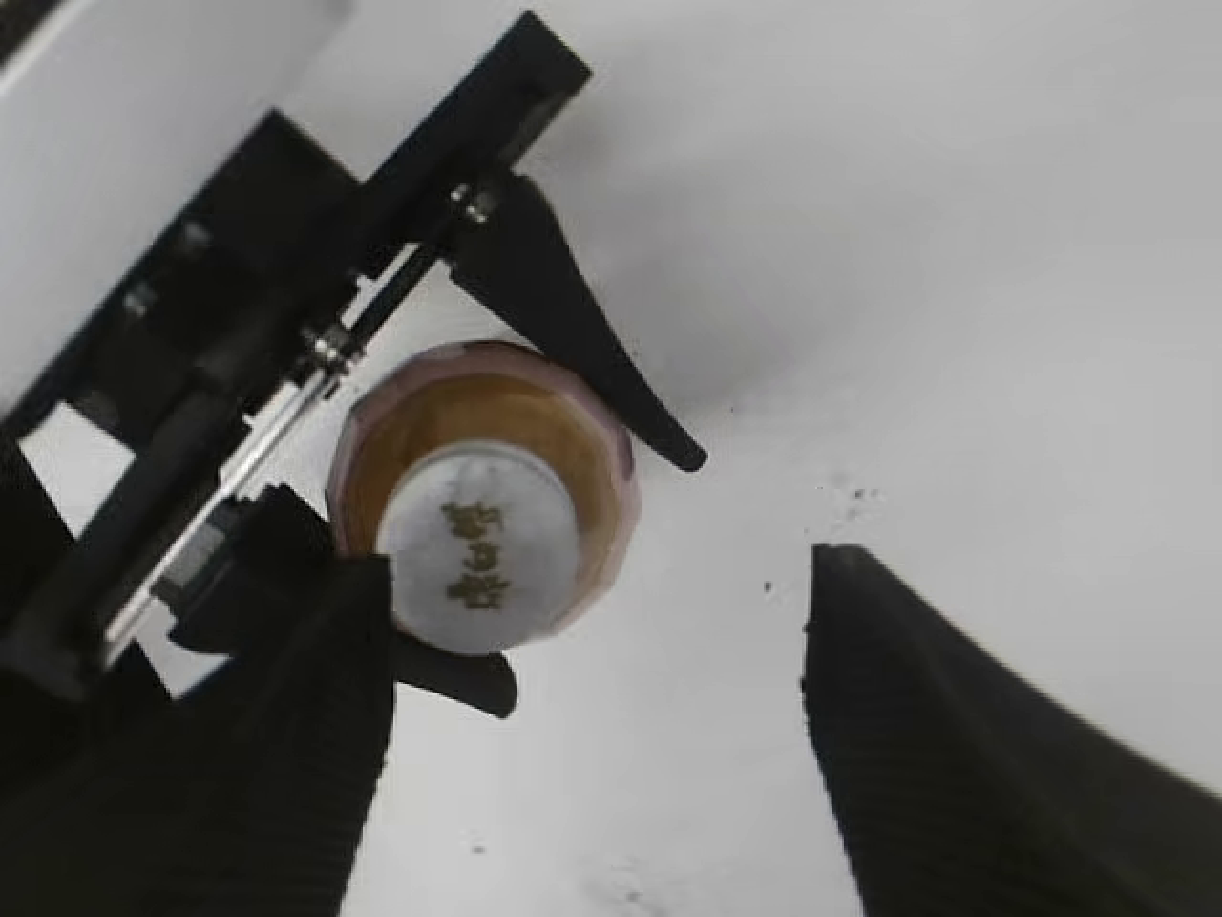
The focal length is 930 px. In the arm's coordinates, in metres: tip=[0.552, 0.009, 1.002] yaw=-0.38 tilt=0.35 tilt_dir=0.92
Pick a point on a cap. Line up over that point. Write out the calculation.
Cap: at (482, 549)
Spot straight below the gripper: (576, 543)
Offset right in the picture ≈ -0.015 m
Offset up in the picture ≈ 0.009 m
Picture right, in the arm's axes = (cos(yaw), sin(yaw)) = (cos(-0.38), sin(-0.38)) = (0.929, -0.371)
Picture up, in the arm's axes = (-sin(yaw), cos(yaw)) = (0.371, 0.929)
Move = offset right * picture right + offset up * picture up = -0.015 * (0.929, -0.371) + 0.009 * (0.371, 0.929) = (-0.011, 0.014) m
Goal = tip + move = (0.552, 0.009) + (-0.011, 0.014) = (0.541, 0.023) m
Length of the move = sqrt((-0.011)^2 + 0.014^2) = 0.018 m
Lined up to begin with (within 0.02 m)? 0.018 < 0.02, so yes
